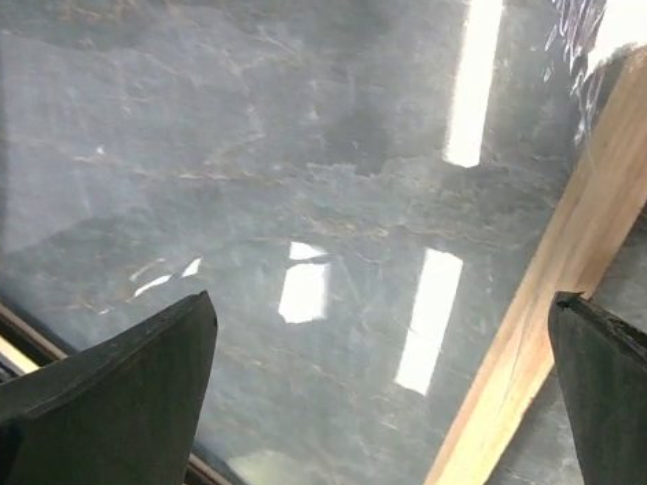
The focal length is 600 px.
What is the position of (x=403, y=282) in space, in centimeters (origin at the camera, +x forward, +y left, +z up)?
(20.9, -2.9, -1.4)

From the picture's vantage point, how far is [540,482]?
0.683 feet

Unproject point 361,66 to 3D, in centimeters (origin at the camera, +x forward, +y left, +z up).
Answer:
(18.5, -1.2, 5.5)

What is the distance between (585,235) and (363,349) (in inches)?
4.04

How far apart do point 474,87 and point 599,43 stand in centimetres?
3.6

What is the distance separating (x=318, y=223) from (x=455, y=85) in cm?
7.6

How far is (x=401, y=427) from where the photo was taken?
0.24m

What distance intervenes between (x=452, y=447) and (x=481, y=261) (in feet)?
0.27

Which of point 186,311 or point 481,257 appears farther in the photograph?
point 481,257

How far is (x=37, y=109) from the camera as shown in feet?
0.97

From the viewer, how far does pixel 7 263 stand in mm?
379

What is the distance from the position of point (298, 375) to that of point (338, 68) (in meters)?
0.14

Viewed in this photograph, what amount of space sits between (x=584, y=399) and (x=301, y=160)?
0.13 metres

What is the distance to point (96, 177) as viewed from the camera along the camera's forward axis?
290mm

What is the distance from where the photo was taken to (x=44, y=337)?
1.279 ft

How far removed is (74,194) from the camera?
0.31m

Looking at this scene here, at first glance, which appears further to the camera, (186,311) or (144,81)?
(144,81)

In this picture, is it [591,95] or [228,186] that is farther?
[228,186]

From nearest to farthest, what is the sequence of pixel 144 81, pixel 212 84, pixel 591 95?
pixel 591 95, pixel 212 84, pixel 144 81

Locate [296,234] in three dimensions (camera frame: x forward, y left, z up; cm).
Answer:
(23.0, 1.0, 0.3)

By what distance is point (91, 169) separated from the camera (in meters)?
0.29

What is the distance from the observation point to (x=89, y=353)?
0.11 m

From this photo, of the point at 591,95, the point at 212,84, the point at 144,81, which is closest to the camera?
the point at 591,95
